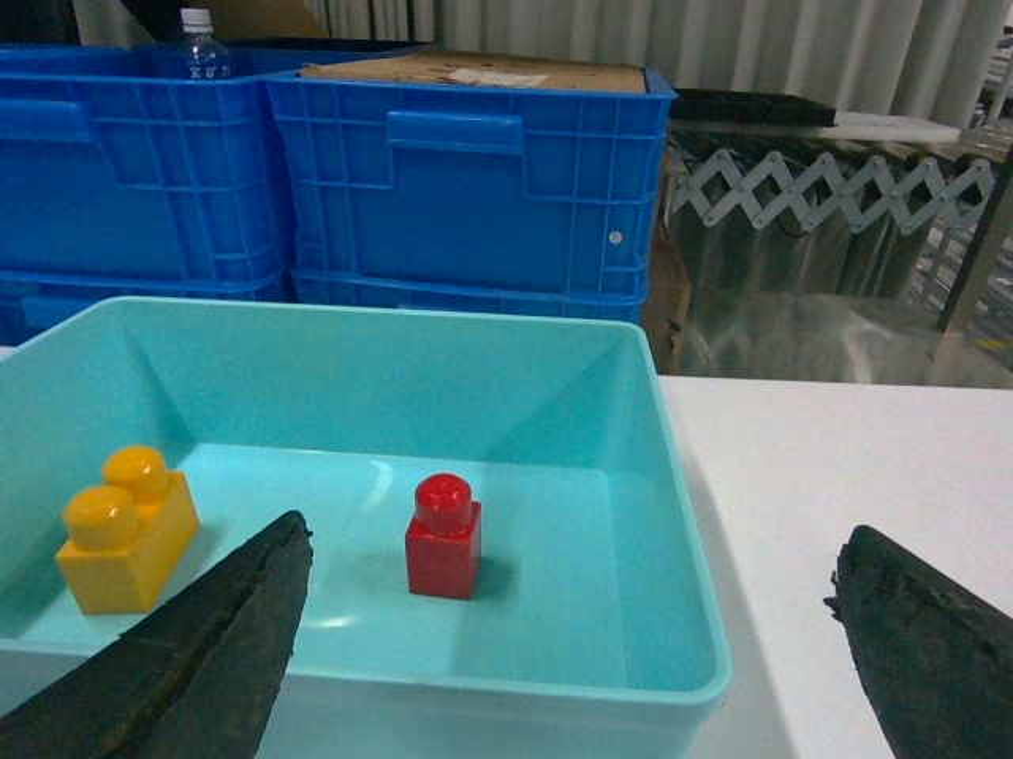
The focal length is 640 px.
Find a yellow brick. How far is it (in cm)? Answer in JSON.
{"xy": [125, 527], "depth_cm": 27.5}
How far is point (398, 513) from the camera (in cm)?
35.9
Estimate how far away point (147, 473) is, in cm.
29.6
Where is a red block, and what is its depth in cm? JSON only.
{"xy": [445, 539], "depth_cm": 28.7}
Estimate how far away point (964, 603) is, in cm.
8.0
